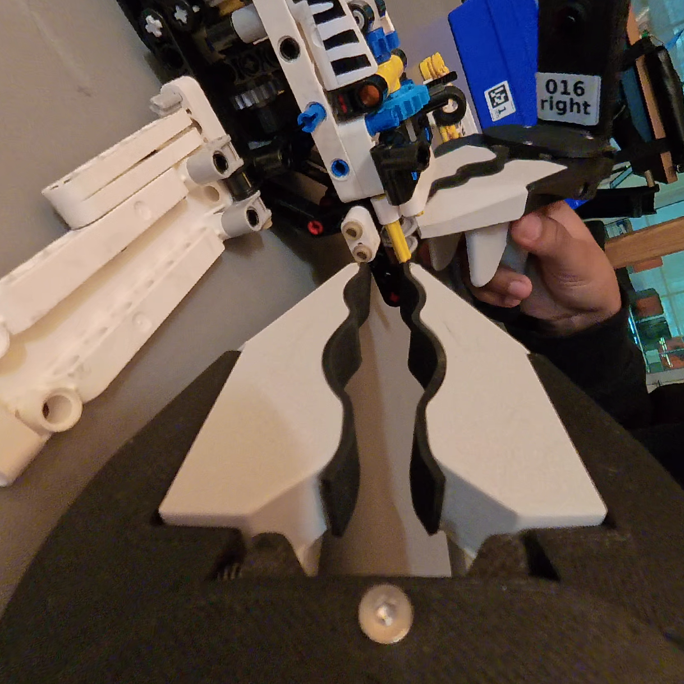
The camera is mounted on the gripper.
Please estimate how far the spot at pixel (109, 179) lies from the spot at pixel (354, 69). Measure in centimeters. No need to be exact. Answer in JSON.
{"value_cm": 7}

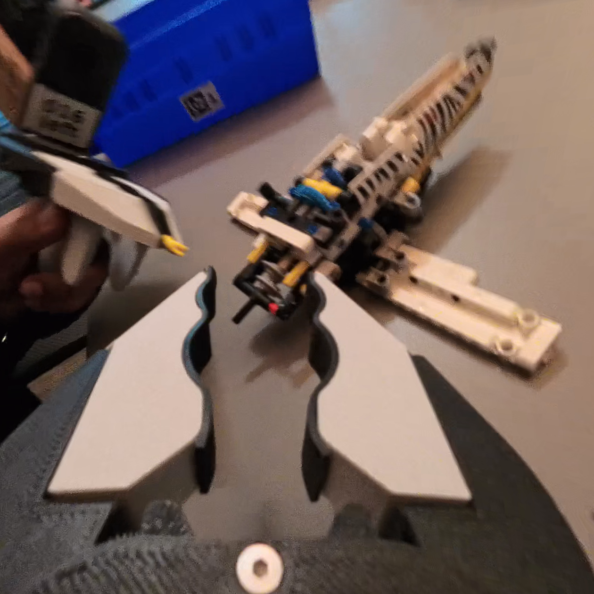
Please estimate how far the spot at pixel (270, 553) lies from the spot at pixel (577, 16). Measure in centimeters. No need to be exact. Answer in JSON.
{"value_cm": 45}

